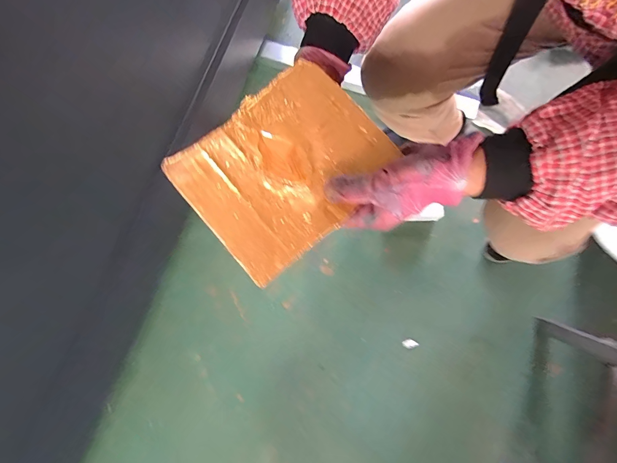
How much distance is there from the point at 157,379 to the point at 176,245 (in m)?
0.276

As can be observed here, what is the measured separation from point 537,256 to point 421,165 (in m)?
0.280

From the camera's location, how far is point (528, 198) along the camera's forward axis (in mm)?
251

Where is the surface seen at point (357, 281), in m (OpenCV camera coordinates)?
(0.113, 0.115, 0.737)

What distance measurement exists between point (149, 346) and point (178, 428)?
0.170 meters

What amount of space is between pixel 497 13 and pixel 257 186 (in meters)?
0.357

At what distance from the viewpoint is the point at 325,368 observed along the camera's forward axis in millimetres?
685

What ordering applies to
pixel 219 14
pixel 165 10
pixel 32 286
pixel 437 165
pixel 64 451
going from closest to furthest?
pixel 437 165, pixel 32 286, pixel 64 451, pixel 165 10, pixel 219 14

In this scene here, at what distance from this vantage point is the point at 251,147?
0.303 metres

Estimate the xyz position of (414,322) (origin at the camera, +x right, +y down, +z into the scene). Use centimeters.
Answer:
(23.4, 20.0, 70.1)

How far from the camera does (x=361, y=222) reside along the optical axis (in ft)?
0.950

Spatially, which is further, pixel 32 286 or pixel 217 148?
pixel 32 286

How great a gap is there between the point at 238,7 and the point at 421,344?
859 mm

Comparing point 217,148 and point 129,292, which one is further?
point 129,292

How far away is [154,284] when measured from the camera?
0.702 meters

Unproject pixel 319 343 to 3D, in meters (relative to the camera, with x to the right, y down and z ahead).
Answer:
(0.025, 0.241, 0.702)

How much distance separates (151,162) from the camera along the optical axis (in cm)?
64.0

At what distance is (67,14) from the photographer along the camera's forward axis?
0.523 meters

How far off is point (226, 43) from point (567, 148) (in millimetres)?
725

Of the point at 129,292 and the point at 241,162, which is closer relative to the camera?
the point at 241,162

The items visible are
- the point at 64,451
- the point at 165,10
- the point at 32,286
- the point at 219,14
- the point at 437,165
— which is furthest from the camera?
the point at 219,14

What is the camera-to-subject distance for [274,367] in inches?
26.99

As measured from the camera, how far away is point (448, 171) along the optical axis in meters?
0.254
